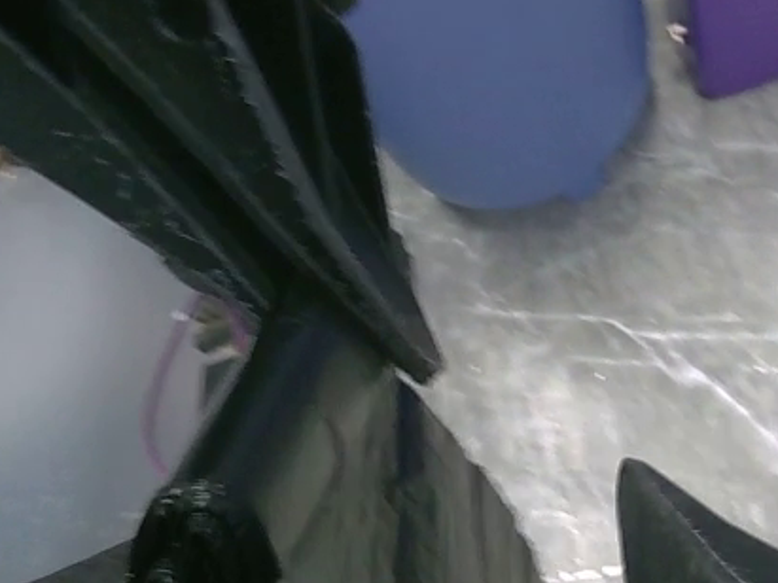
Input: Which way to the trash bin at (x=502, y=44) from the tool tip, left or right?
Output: To center on the trash bin at (x=502, y=44), the arm must translate right.
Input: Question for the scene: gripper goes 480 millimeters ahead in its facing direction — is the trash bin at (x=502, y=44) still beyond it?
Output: no
